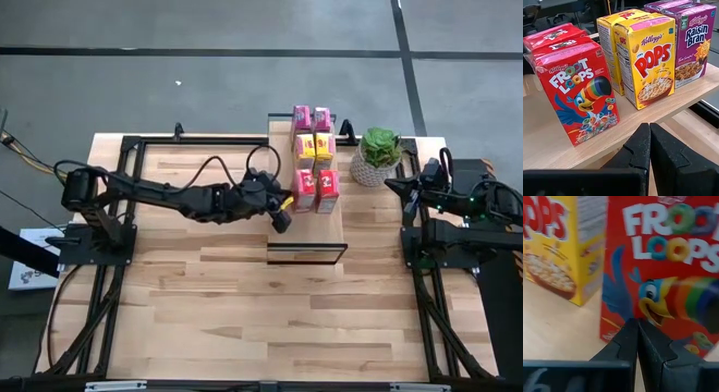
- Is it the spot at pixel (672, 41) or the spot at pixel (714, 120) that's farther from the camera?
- The spot at pixel (714, 120)
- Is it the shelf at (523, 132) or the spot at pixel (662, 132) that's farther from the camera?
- The shelf at (523, 132)
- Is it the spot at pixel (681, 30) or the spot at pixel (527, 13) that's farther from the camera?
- The spot at pixel (527, 13)
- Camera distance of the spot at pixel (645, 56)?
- 24.1 centimeters
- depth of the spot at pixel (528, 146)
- 26.0 centimeters
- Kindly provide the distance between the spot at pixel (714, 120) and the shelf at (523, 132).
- 39.3 centimeters
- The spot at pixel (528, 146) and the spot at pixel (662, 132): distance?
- 23.2 centimeters
